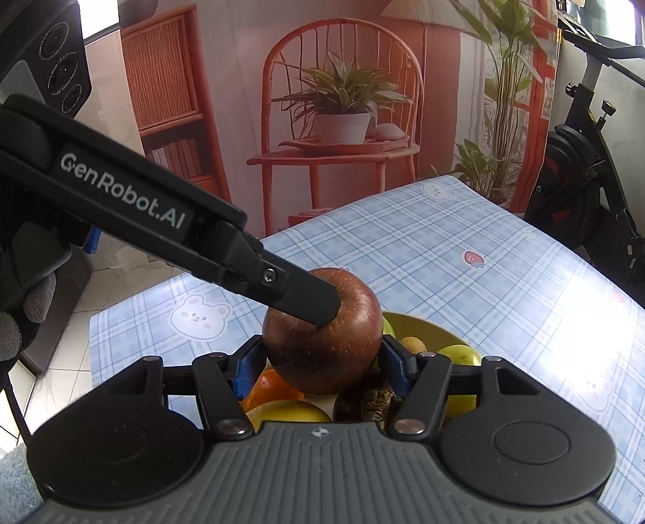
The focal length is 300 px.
I want to know how far the yellow-green bowl at column 423, row 322 is from the camera. (in centimeters)
It may not be in the frame, in which case answer 'null'.
=> 21.0 cm
Camera-to-printed backdrop at column 342, row 100 range? (in centimeters)
It may not be in the frame, in which case answer 'null'.
=> 65.0 cm
